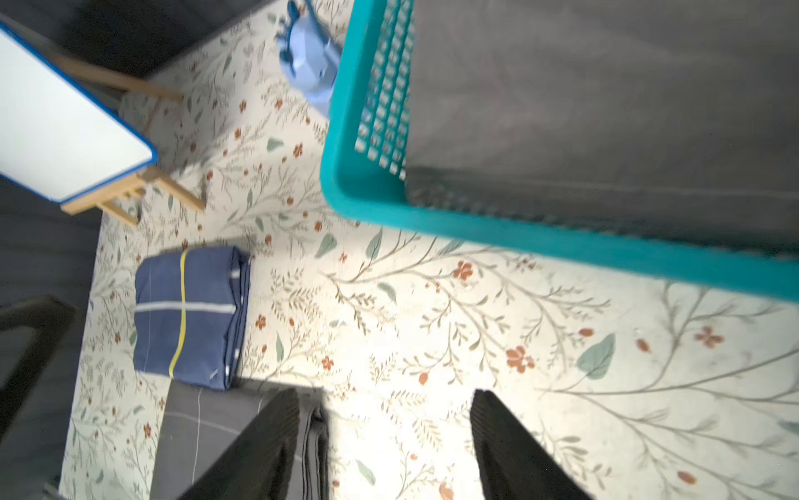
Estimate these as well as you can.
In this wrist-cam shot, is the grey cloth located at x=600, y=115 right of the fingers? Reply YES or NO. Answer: YES
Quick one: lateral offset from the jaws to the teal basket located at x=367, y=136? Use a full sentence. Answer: For the fingers to line up with the teal basket located at x=367, y=136, the hand should shift 0.7 inches left.
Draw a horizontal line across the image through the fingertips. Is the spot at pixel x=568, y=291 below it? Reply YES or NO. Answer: NO.
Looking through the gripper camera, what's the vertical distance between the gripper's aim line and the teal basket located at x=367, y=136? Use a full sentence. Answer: Seen from the wrist camera, the teal basket located at x=367, y=136 sits off the gripper axis vertically, at 2.5 inches up.
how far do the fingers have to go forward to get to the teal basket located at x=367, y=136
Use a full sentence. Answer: Along where the gripper points, the separation between its tips and the teal basket located at x=367, y=136 is 6.0 inches.
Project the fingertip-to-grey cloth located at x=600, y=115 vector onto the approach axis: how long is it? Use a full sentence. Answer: Looking down the gripper's axis, the fingertips are behind the grey cloth located at x=600, y=115 by 4.3 inches.
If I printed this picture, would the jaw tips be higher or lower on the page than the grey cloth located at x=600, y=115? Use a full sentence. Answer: The jaw tips are lower in the picture.
